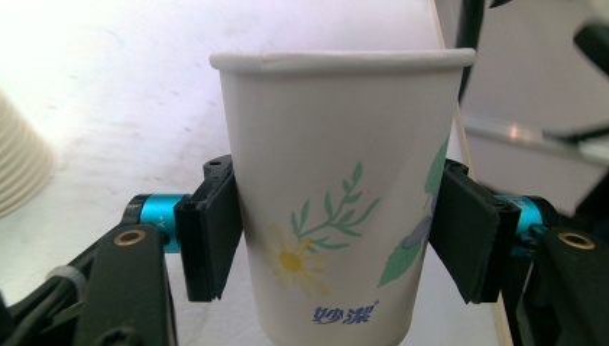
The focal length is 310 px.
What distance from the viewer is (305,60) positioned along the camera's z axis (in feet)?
0.202

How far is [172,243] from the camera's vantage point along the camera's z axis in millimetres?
80

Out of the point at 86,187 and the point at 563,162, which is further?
the point at 563,162

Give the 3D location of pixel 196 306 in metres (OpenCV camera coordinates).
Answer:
(-0.052, 0.064, 0.150)

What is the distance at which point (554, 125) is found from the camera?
3.766 ft

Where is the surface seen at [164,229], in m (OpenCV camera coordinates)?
(-0.037, 0.015, 0.081)

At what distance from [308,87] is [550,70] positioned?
5.829 ft

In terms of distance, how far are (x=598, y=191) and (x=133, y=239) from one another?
0.434 meters

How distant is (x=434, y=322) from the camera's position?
0.153 meters

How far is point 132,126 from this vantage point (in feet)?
0.731

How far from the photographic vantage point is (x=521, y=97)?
48.99 inches

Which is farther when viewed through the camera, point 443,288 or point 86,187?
point 86,187

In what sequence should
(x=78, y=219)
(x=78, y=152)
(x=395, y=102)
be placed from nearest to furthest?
1. (x=395, y=102)
2. (x=78, y=219)
3. (x=78, y=152)

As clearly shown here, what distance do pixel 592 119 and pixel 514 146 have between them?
0.400 m

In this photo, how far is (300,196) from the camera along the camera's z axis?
7.4 centimetres

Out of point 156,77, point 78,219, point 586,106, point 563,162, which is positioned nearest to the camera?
point 78,219

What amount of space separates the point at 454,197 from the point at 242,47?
0.270 m

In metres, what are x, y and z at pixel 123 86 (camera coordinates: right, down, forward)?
(-0.147, -0.070, 0.251)

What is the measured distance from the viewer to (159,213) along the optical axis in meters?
0.082

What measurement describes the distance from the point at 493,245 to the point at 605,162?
4.513 ft

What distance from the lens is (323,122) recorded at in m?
0.065

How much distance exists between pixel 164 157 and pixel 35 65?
6.48 inches

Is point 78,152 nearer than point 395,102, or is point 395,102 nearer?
point 395,102
